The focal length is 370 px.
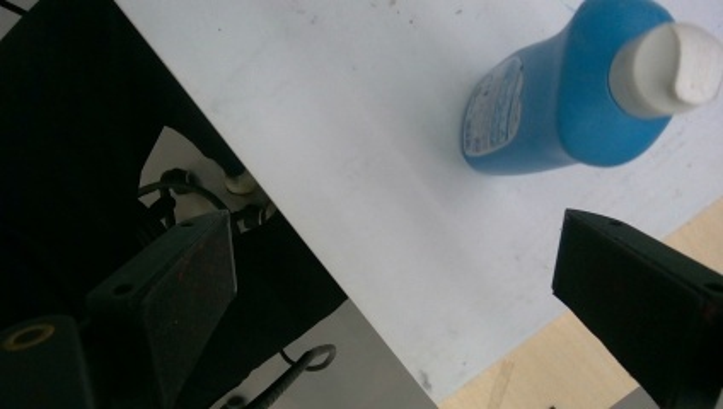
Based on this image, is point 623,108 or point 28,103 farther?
point 28,103

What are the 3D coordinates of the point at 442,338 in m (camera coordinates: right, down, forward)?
(0.073, 0.121, 0.334)

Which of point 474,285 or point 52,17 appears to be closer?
point 474,285

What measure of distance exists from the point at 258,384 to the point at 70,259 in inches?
33.76

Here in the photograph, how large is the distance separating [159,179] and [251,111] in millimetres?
745

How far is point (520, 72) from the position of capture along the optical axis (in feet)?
0.73

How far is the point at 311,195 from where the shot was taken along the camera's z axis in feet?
1.06

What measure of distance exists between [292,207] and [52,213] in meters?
0.28

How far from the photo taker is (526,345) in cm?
34.6

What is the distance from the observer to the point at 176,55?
0.31 m

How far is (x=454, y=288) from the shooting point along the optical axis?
0.33 m

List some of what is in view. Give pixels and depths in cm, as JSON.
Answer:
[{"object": "bottle", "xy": [546, 111], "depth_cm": 18.0}]

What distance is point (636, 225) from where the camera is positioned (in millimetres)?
330

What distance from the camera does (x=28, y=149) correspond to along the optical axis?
0.40 metres

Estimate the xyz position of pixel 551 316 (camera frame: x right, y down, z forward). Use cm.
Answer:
(17.2, 10.2, 33.4)

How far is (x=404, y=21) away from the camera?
314 millimetres

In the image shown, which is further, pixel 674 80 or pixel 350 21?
pixel 350 21

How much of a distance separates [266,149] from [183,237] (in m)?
0.25
